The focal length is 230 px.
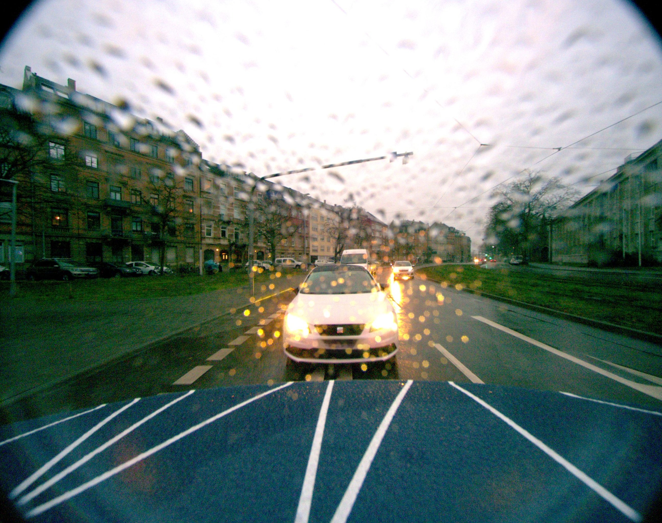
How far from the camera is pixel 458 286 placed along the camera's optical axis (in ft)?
39.8

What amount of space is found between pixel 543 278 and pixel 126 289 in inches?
1023

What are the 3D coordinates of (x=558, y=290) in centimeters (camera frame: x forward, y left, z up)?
(1054, -1028, -118)

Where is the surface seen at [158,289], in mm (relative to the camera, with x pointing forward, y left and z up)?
(12871, 9605, -1404)

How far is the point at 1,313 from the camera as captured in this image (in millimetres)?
7130

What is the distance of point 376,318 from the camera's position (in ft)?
11.0

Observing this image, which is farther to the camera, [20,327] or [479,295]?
[479,295]

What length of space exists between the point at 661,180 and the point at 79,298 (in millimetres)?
46318

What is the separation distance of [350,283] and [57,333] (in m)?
6.78

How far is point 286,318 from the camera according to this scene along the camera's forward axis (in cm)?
362

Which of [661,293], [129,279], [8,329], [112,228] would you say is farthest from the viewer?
[112,228]

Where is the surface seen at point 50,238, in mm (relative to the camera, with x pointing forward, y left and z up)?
(24062, 29117, 2652)

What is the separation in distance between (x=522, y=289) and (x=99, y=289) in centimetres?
2189

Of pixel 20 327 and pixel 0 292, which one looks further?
pixel 0 292

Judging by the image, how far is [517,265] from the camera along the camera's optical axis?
43.9 meters

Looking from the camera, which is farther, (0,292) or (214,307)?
(0,292)

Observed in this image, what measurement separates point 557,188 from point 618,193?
266 inches

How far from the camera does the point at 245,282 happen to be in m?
16.8

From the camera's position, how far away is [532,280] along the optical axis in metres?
14.9

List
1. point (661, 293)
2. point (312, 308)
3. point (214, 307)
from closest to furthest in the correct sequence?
1. point (312, 308)
2. point (214, 307)
3. point (661, 293)

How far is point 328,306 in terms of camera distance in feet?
12.5

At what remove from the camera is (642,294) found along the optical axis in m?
8.90

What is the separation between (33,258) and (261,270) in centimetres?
2196
